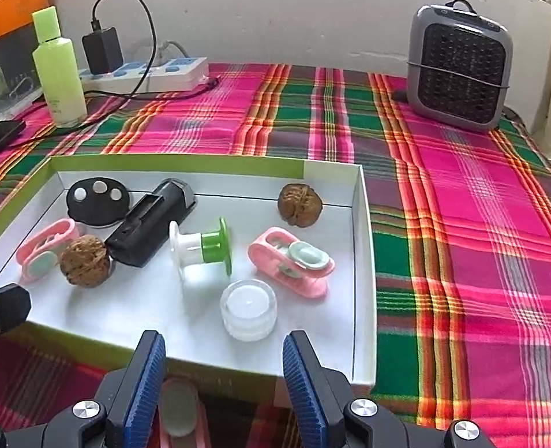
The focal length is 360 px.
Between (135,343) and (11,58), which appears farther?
(11,58)

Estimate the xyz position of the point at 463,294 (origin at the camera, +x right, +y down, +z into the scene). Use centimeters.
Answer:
(11.5, 3.9, 19.1)

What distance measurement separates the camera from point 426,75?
1.104ft

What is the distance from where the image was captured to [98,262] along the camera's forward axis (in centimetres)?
18.3

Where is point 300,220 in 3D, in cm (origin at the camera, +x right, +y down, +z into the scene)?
(1.6, -0.2, 21.8)

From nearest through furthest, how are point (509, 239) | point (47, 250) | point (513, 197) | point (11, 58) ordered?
point (47, 250), point (509, 239), point (513, 197), point (11, 58)

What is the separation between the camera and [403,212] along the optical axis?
0.804 feet

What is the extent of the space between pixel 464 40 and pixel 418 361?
31.6cm

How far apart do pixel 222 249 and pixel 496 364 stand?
165 millimetres

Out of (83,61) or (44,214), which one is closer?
(44,214)

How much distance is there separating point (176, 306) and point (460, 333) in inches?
6.22

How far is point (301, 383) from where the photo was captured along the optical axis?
0.304ft

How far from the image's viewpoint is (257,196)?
9.67 inches

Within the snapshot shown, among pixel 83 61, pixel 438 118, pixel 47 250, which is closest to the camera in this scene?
pixel 47 250

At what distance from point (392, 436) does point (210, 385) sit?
9.0 centimetres

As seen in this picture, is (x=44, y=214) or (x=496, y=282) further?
(x=44, y=214)

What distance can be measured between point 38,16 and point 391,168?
0.395 metres

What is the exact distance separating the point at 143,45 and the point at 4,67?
0.260 meters

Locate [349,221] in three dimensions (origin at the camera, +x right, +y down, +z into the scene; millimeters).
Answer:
(50, -2, 234)

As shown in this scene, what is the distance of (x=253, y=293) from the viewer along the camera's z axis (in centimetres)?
17.0

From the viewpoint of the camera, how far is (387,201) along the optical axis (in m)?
0.254

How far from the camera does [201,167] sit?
0.237 metres

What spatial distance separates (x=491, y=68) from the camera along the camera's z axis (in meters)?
0.300
